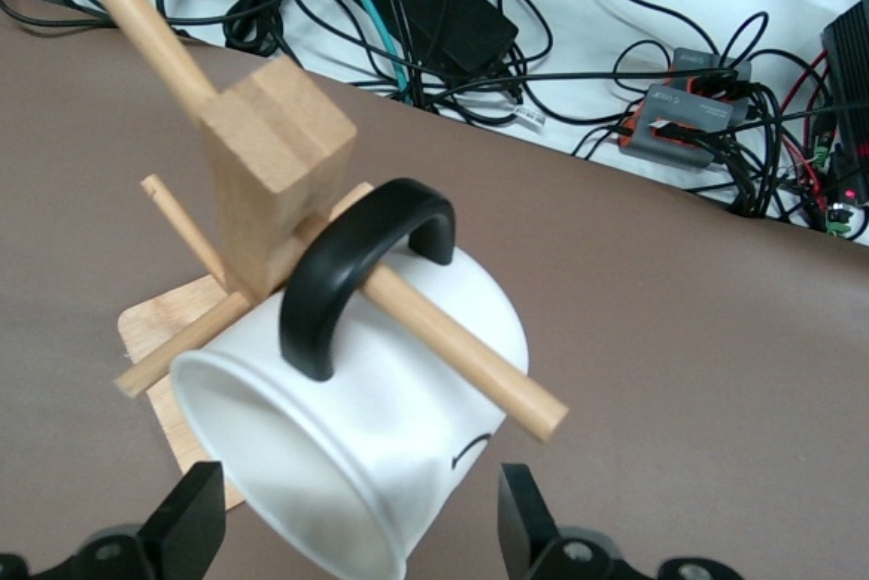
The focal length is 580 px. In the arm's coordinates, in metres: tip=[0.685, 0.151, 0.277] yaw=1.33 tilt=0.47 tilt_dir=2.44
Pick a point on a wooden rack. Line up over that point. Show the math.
Wooden rack: at (266, 146)
Going straight down, the gripper lands at: (360, 503)
Offset right in the picture: about -0.031 m
Offset up in the picture: about 0.074 m
Picture right, in the arm's axes = (cos(yaw), sin(yaw)) = (cos(1.33), sin(1.33)) = (0.238, 0.971)
Picture up, in the arm's axes = (-sin(yaw), cos(yaw)) = (-0.971, 0.238)
Move = offset right * picture right + offset up * picture up = -0.031 * (0.238, 0.971) + 0.074 * (-0.971, 0.238) = (-0.079, -0.012) m
New position = tip + move = (0.685, 0.151) + (-0.079, -0.012) = (0.606, 0.139) m
Distance to move = sqrt((-0.079)^2 + (-0.012)^2) = 0.080 m
Lined up to begin with (within 0.02 m)? 0.080 >= 0.02, so no
